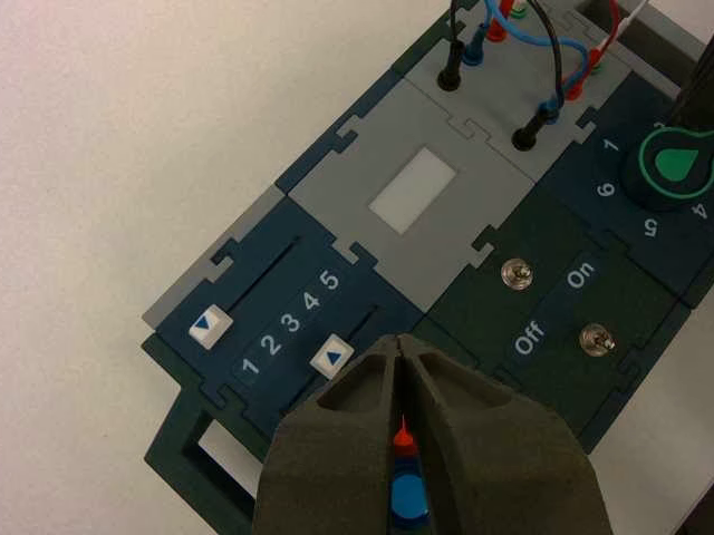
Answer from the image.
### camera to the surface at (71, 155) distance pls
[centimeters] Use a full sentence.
The surface at (71, 155) sits 34.8 centimeters from the camera.

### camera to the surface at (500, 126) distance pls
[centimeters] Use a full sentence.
The surface at (500, 126) sits 27.1 centimeters from the camera.

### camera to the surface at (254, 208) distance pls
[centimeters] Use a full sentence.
The surface at (254, 208) sits 25.7 centimeters from the camera.

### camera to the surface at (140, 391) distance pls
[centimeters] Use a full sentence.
The surface at (140, 391) sits 31.7 centimeters from the camera.

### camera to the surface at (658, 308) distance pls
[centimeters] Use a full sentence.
The surface at (658, 308) sits 25.1 centimeters from the camera.

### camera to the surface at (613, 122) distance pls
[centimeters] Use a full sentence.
The surface at (613, 122) sits 27.3 centimeters from the camera.

